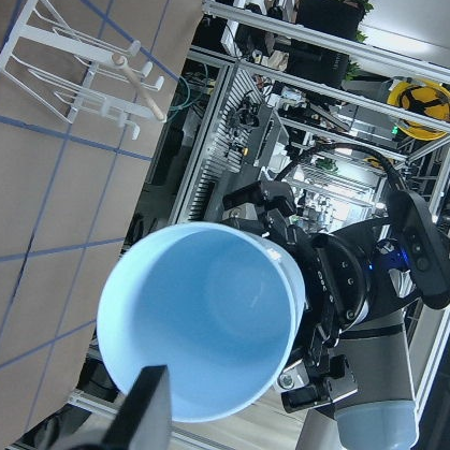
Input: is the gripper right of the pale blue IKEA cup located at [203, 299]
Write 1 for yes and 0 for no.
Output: 1
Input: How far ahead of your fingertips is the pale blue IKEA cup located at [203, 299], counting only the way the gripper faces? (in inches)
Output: 4.3 inches in the pointing direction.
